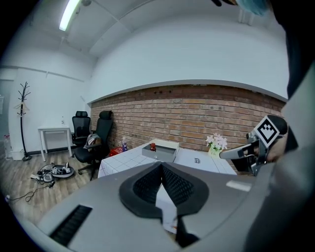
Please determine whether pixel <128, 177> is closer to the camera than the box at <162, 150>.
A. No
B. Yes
B
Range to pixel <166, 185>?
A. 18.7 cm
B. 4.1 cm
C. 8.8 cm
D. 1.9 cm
C
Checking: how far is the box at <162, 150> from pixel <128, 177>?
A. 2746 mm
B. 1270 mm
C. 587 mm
C
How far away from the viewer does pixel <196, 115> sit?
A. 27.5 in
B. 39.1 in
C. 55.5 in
A
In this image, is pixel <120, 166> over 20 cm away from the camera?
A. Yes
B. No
A
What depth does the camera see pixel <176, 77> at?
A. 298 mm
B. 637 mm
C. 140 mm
B
